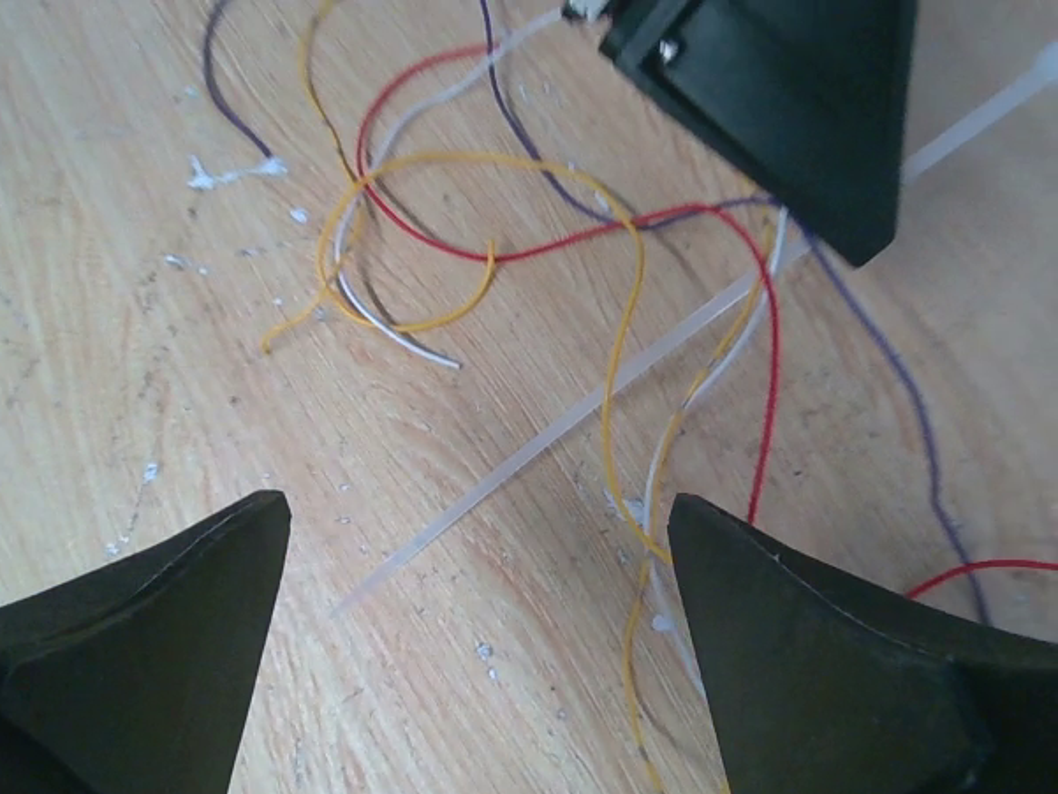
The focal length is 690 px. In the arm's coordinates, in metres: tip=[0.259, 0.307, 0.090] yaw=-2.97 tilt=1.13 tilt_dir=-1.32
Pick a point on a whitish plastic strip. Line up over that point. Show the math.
Whitish plastic strip: pixel (955, 139)
Where the gripper would land: (520, 540)
Error right in the picture: about 0.146 m
Error up in the picture: about 0.129 m
Picture right, in the arm's axes = (cos(yaw), sin(yaw)) = (cos(-2.97), sin(-2.97)) = (-0.985, -0.171)
Picture up, in the arm's axes = (-sin(yaw), cos(yaw)) = (0.171, -0.985)
Move = error right * picture right + error up * picture up = 0.146 * (-0.985, -0.171) + 0.129 * (0.171, -0.985) = (-0.122, -0.152) m
New position = tip + move = (0.259, 0.307) + (-0.122, -0.152) = (0.137, 0.155) m
Length of the move = sqrt((-0.122)^2 + (-0.152)^2) = 0.195 m
Lined up before moving (within 0.02 m)? 0.195 >= 0.02, so no
